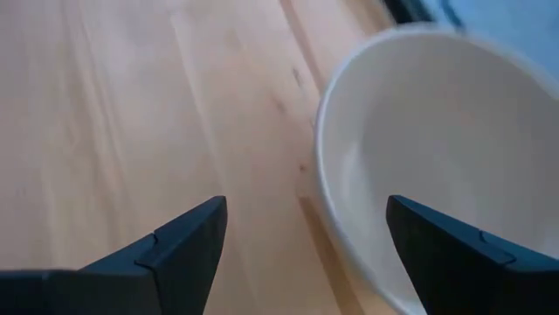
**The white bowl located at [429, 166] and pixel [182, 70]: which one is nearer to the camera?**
It's the white bowl located at [429, 166].

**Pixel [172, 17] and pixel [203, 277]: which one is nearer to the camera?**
It's pixel [203, 277].

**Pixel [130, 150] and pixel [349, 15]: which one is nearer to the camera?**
It's pixel [130, 150].

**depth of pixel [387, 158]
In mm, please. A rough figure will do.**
Roughly 160 millimetres from the viewpoint.

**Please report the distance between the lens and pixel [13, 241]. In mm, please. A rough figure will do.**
Maybe 142 millimetres.

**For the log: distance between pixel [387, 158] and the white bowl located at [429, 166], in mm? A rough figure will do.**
26 millimetres or so.

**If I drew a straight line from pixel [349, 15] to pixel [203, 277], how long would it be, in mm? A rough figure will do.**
Estimated: 235 millimetres.

